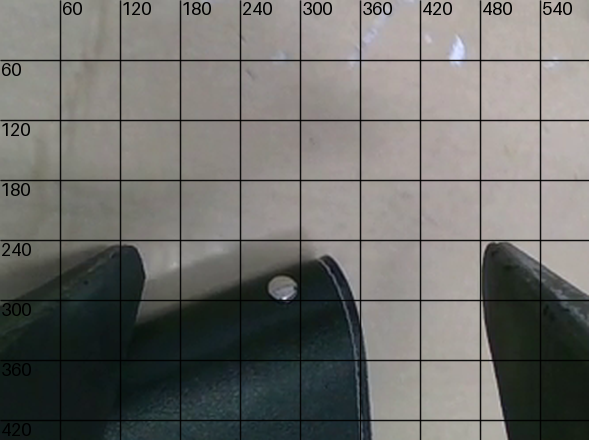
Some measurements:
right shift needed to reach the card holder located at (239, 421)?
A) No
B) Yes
A) No
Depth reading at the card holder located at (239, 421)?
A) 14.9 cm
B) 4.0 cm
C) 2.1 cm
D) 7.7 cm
A) 14.9 cm
